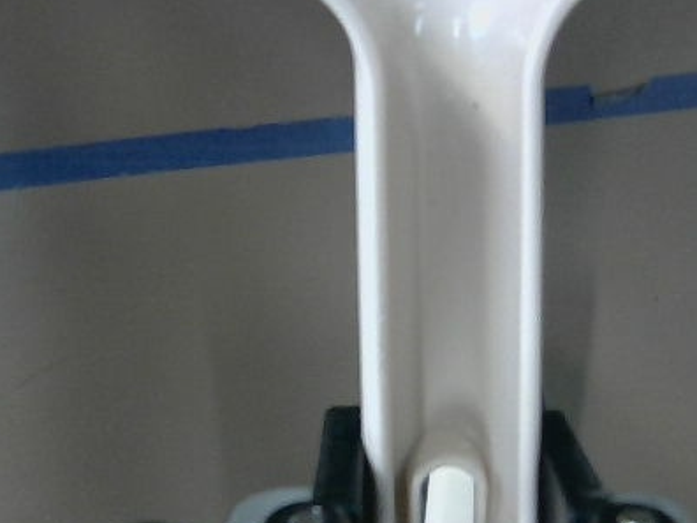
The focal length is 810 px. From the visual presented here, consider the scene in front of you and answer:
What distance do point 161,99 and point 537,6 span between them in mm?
99

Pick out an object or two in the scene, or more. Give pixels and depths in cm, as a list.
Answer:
- dustpan handle [446,198]: 15.2 cm

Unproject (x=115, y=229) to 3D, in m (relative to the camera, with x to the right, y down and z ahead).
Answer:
(-0.061, -0.008, 0.215)

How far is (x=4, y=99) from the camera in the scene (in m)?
0.20

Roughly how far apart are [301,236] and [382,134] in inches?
3.05

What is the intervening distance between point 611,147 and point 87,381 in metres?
0.16

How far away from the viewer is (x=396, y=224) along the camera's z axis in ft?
0.49

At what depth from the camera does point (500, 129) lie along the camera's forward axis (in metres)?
0.15

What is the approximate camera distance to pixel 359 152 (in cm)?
14.7

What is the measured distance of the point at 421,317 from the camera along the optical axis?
0.15 metres

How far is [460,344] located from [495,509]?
0.03 m

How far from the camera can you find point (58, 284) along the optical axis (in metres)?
0.22

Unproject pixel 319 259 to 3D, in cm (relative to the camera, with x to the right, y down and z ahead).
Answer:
(-0.8, 0.0, 22.2)

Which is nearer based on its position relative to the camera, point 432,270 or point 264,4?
point 432,270

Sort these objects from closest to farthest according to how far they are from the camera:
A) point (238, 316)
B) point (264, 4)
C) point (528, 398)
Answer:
point (528, 398), point (264, 4), point (238, 316)

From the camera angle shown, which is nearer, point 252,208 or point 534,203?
point 534,203

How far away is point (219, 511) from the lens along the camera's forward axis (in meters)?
0.25

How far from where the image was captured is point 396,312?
5.87 inches
